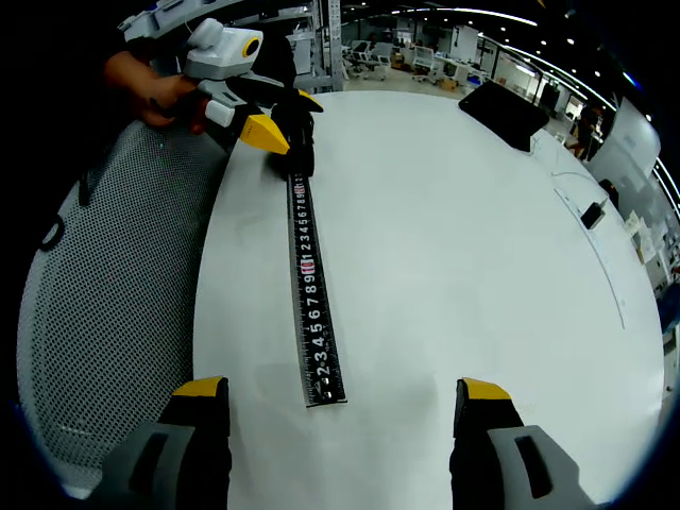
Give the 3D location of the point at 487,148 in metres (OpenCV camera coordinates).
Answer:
(0.270, -0.226, 0.311)

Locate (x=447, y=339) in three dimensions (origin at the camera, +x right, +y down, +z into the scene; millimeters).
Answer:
(80, 53, 151)

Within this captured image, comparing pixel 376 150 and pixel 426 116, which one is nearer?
pixel 376 150

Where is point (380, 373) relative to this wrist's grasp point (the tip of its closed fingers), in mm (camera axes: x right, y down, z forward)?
(22, 9, 15)

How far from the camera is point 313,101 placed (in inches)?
8.75

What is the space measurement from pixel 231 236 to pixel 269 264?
5.8 cm

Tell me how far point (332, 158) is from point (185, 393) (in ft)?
0.93

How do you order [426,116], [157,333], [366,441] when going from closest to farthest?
[366,441] → [157,333] → [426,116]

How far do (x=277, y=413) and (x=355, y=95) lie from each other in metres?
0.60

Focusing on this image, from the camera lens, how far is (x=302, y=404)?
130mm

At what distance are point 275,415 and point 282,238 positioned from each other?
14.8 cm

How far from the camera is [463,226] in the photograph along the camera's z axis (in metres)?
0.21

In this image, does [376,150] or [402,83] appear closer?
[376,150]

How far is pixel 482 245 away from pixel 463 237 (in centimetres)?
2.3

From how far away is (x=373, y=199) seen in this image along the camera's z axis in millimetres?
224

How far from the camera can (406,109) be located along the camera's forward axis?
375 millimetres

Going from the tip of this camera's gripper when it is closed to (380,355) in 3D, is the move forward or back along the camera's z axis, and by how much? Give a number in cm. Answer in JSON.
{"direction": "forward", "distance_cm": 2.2}

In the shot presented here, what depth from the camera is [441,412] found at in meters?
0.12

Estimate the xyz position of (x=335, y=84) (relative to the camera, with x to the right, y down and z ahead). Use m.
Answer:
(-0.028, -0.748, 0.685)

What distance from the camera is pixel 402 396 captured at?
0.13 m

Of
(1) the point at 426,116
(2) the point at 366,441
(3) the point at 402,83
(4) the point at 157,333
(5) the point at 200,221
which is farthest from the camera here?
(3) the point at 402,83

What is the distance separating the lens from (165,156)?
0.19m

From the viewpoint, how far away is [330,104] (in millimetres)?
384

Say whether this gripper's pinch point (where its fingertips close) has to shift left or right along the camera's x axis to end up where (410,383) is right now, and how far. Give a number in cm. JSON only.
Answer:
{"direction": "right", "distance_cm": 4.3}

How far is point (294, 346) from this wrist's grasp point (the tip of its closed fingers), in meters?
0.05

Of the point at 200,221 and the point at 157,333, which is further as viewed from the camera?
the point at 200,221

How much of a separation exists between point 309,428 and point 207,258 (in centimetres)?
17.3
